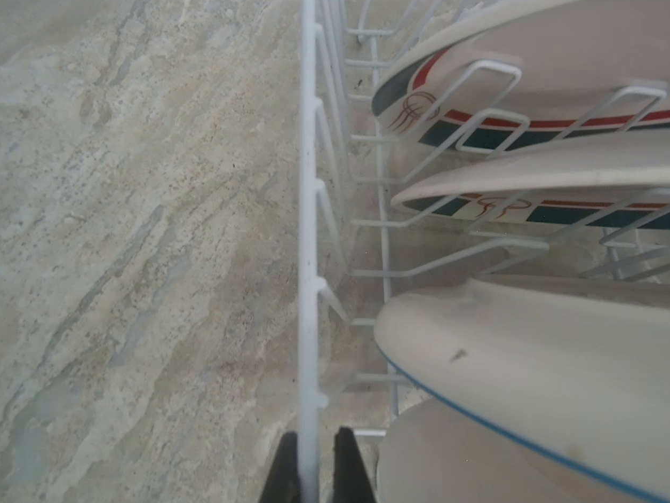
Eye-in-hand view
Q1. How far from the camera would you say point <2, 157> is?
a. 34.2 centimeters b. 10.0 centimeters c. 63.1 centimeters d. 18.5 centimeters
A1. d

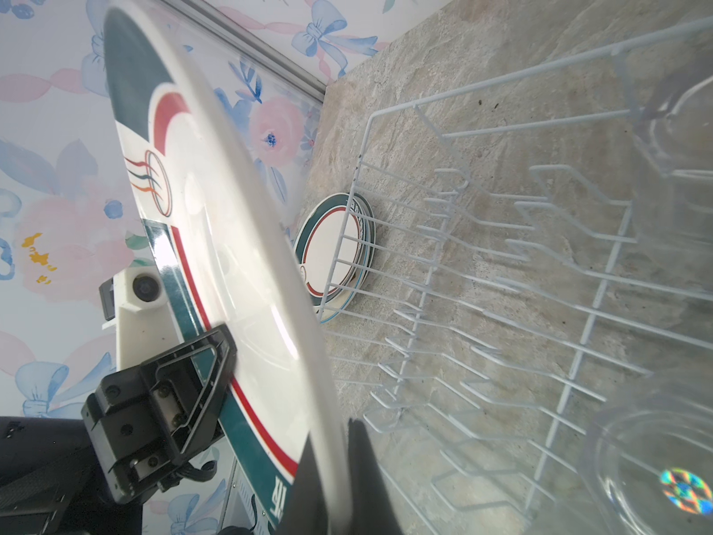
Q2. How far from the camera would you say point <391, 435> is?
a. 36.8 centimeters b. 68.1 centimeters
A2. a

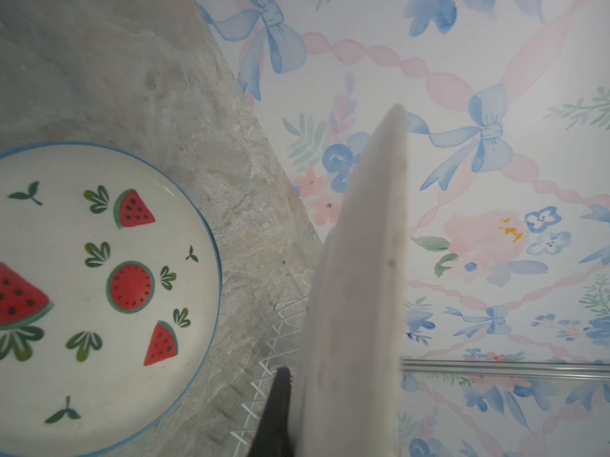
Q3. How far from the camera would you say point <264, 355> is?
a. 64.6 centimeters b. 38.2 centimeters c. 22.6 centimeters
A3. b

